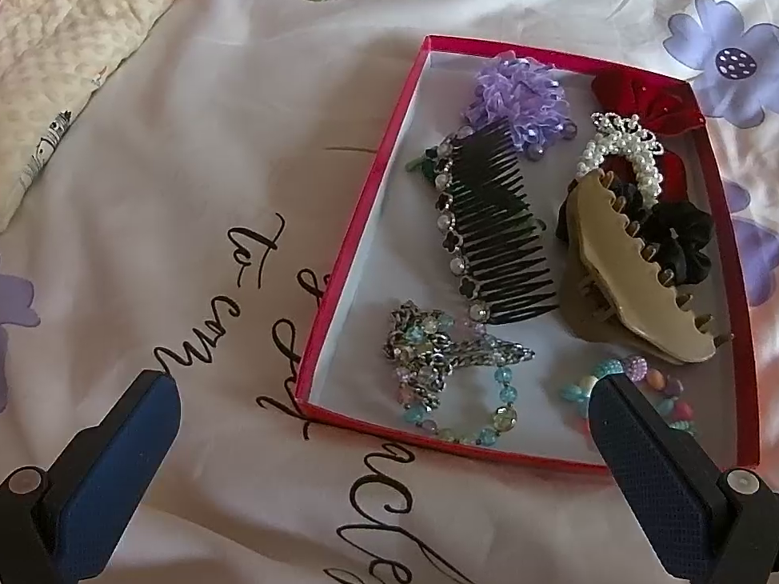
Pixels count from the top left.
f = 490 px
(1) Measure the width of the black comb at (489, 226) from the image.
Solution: Around 4.7 cm
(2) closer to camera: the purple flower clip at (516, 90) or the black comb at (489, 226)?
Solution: The black comb
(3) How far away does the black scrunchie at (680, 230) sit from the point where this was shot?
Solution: Around 23.5 cm
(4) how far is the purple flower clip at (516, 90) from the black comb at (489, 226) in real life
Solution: Around 11.3 cm
